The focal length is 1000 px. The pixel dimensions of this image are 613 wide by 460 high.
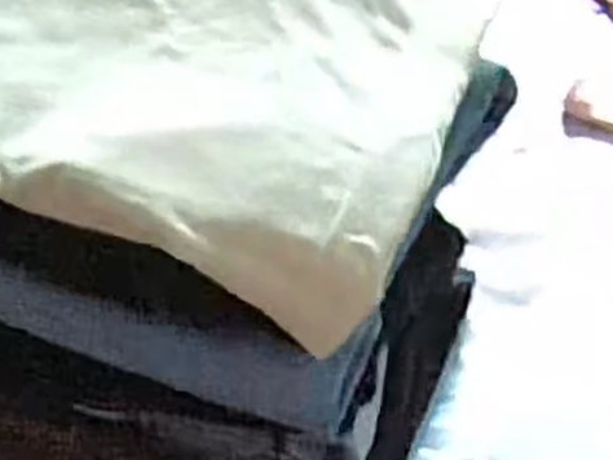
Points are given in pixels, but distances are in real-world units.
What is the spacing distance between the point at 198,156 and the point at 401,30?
0.133m

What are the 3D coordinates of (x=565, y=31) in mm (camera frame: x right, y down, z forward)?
(206, -158, 844)

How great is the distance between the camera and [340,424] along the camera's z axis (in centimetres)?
49.3

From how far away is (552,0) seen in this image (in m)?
0.872

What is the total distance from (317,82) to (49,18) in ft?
0.394

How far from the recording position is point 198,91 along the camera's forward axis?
0.414m

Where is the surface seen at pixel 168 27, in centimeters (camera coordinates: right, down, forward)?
(-6.1, -8.9, 44.6)

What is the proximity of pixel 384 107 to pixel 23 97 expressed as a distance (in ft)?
0.491

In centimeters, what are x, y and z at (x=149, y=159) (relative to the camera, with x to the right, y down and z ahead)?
(-6.1, -2.7, 38.6)

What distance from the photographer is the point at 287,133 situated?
40.7cm

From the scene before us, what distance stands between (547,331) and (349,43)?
284 millimetres

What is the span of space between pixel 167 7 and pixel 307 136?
0.326 ft

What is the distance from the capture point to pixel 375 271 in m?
0.387

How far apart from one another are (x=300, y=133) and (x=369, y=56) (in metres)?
0.063

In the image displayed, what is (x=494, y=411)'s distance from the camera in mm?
608

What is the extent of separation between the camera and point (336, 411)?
0.492 m

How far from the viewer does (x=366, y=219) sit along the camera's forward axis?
39.7 cm

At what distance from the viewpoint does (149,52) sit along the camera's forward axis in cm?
43.3
